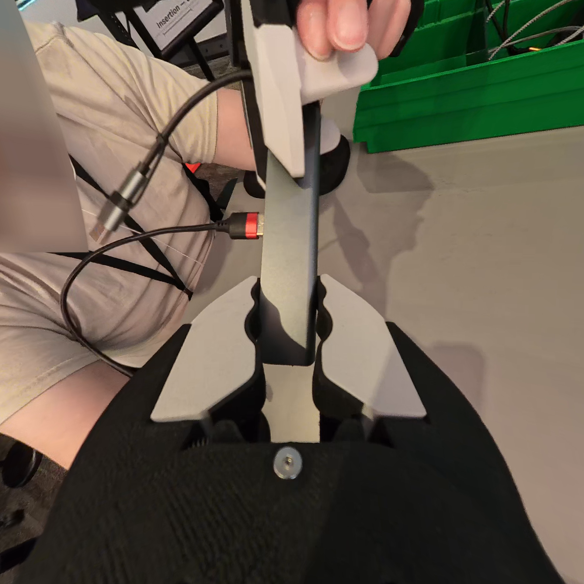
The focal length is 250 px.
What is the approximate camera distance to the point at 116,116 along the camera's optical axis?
31.4 centimetres

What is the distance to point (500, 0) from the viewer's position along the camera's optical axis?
1.103ft

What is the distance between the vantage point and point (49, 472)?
1228 millimetres

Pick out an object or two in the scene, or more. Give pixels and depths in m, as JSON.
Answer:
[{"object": "silver plug", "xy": [117, 208], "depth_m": 0.134}, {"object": "grey table", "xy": [474, 284], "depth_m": 0.273}, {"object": "hub", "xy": [289, 240], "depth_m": 0.123}, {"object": "red-and-black USB plug", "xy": [248, 226], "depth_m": 0.131}, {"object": "green bin", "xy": [474, 95], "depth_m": 0.280}]

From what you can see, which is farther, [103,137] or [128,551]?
[103,137]

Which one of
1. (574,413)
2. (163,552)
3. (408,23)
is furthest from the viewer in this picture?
(574,413)

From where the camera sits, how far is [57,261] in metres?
0.278

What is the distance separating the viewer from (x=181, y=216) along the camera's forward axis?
40.2 cm

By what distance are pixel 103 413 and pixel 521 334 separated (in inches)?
12.99

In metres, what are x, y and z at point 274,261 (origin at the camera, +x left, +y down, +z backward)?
(0.009, -0.015, -0.122)

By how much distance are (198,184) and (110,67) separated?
240 millimetres

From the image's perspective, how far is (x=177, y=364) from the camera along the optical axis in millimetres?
77

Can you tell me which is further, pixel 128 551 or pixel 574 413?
pixel 574 413

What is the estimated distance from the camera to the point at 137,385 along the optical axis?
70 mm

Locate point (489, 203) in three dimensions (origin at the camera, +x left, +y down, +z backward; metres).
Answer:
(-0.242, -0.108, -0.299)

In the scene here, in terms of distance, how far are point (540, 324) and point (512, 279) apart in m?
0.050

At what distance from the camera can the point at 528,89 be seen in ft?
0.873

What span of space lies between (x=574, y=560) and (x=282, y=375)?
0.895 ft
